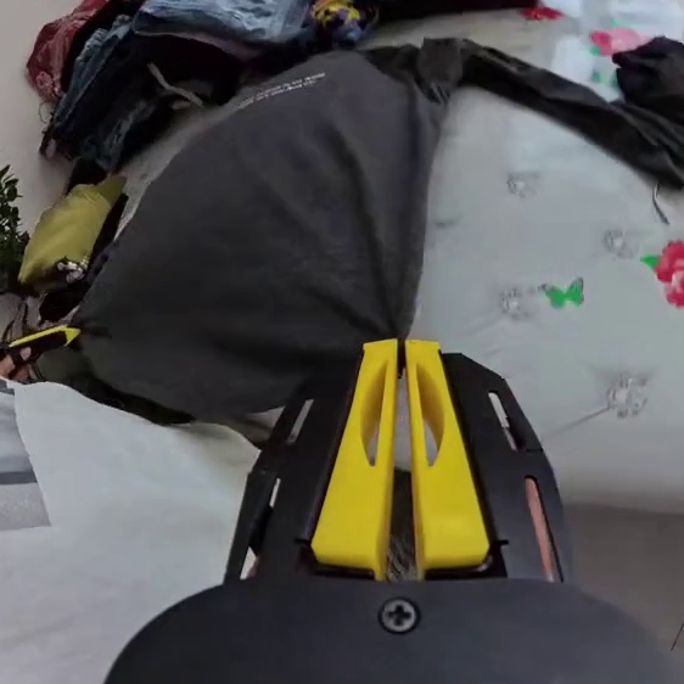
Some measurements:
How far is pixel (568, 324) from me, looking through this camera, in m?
0.235
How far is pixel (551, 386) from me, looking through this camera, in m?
0.229
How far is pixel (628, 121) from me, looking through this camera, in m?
0.223
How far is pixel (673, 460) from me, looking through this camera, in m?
0.166
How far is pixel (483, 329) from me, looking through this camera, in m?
0.268
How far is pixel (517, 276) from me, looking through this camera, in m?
0.267
